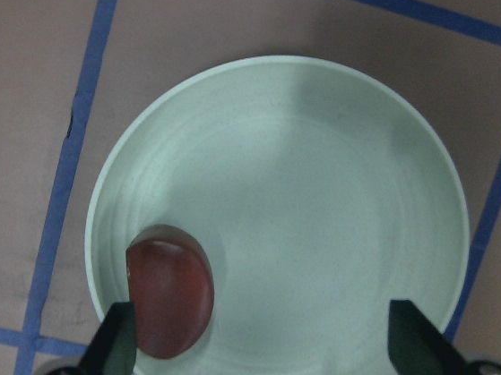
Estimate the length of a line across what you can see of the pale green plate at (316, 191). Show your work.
Actual size ~ 19.5 cm
Edges: (88, 215), (466, 215)
Size in pixels = 466 - 88 = 378 px
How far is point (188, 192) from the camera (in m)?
0.232
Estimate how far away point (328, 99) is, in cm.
22.2
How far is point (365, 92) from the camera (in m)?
0.211
